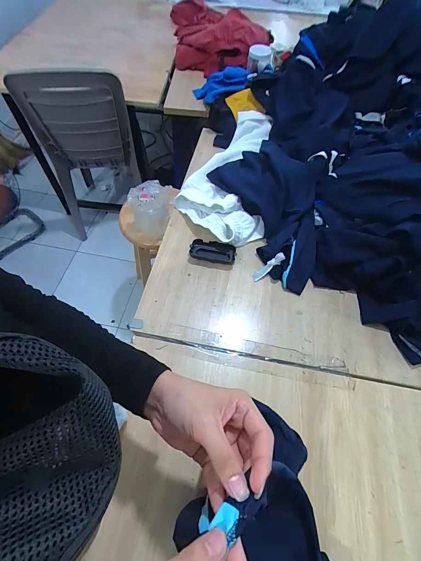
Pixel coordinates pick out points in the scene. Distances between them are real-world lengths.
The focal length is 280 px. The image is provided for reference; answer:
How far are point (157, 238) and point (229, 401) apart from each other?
808 millimetres

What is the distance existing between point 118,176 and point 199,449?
2.406 metres

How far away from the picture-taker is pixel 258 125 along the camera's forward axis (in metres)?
0.936

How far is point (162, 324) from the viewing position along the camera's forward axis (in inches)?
24.00

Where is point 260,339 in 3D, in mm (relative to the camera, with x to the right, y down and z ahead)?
(107, 126, 603)

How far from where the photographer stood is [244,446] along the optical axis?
0.299 m

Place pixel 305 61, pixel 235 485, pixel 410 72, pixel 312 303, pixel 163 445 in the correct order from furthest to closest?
pixel 410 72
pixel 305 61
pixel 312 303
pixel 163 445
pixel 235 485

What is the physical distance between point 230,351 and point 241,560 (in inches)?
14.60

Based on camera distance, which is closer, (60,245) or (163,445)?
(163,445)

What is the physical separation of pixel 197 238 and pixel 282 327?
307mm

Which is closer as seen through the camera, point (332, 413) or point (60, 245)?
point (332, 413)

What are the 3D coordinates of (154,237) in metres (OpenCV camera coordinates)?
(-0.205, -0.158, 1.031)

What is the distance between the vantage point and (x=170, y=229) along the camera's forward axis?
0.776 m

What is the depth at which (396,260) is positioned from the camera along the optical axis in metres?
0.616

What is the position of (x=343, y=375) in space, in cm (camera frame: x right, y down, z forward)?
(26.9, 19.3, 57.4)

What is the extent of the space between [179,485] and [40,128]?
1525mm

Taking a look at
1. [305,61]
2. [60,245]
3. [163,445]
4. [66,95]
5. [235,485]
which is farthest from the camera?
[60,245]

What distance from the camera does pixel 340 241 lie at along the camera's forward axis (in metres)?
0.676

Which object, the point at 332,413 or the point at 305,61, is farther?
the point at 305,61

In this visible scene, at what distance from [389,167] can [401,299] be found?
31.1 centimetres

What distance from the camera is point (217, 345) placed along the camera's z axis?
59.2 cm

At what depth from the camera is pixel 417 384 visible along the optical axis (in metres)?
0.569

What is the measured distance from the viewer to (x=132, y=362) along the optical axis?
351mm
